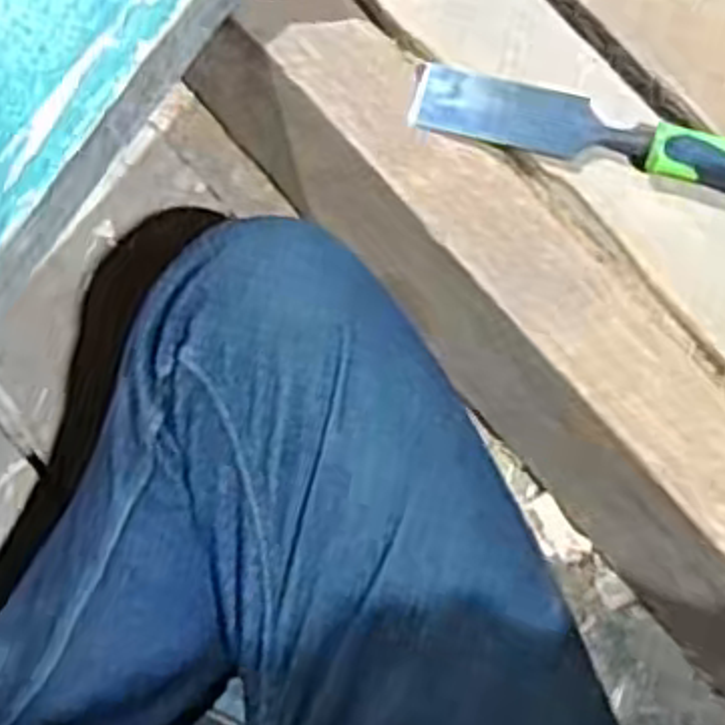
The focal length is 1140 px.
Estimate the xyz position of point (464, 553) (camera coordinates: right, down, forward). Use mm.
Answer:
(46, 86, 529)

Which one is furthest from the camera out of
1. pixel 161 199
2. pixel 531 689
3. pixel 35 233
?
pixel 161 199

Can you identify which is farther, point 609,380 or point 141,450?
point 609,380

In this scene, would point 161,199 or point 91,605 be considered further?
point 161,199

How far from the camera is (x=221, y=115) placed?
783mm

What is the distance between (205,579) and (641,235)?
30.1 cm

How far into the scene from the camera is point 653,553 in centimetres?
63.8

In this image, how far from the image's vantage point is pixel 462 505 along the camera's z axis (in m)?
0.535

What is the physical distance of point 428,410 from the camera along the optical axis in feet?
1.751

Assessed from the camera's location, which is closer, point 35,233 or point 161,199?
point 35,233

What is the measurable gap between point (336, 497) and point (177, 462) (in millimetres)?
77

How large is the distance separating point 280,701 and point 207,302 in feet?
0.604

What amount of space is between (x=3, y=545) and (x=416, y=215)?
0.329m

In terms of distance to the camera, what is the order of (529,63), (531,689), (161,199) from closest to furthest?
(531,689), (529,63), (161,199)

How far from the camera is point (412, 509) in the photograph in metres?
0.524

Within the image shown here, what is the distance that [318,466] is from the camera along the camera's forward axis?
1.710 feet

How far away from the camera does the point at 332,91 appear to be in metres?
0.645

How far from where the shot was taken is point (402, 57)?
2.136 ft

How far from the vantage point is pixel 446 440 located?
21.21 inches

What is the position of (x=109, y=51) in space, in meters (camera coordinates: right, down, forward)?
(-0.133, -0.163, 0.586)

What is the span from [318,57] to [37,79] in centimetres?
16.0

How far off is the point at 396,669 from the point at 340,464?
0.305 ft

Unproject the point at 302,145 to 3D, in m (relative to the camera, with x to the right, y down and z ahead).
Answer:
(-0.037, -0.131, 0.681)
